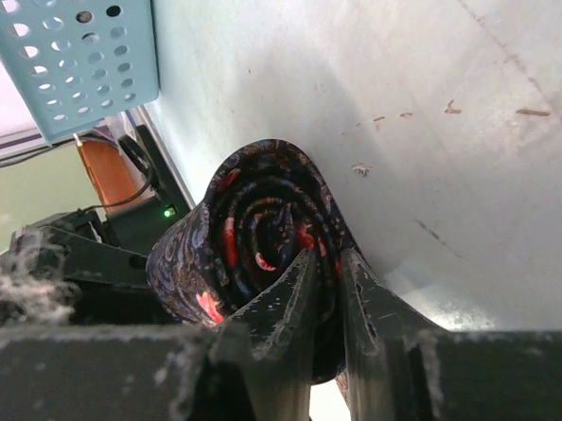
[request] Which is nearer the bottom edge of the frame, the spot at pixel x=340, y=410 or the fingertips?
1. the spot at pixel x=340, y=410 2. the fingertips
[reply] 1
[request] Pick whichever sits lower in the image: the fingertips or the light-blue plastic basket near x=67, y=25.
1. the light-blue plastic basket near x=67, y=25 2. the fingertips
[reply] 2
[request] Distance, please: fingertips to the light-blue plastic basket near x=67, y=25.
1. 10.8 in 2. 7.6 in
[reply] 2
